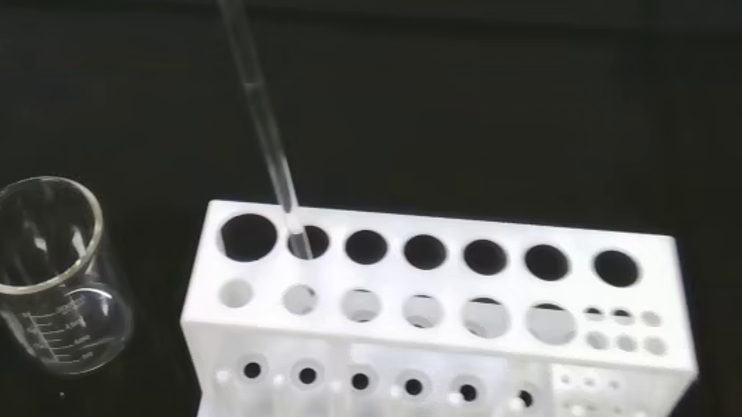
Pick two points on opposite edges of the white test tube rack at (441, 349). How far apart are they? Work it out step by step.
Physical size ≈ 22.2 cm
Edges: (183, 330), (695, 371)
Size in pixels = √((695 − 183)² + (371 − 330)²) = 514 px
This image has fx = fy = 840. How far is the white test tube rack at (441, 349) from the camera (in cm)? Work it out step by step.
Distance = focal length × physical size ÷ size in pixels = 840 × 22.2 ÷ 514 = 36.3 cm
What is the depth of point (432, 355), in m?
0.437
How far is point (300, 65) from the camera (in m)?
0.612
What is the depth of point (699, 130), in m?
0.552
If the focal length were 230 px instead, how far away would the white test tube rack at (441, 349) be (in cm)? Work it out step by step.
Distance = focal length × physical size ÷ size in pixels = 230 × 22.2 ÷ 514 = 9.9 cm
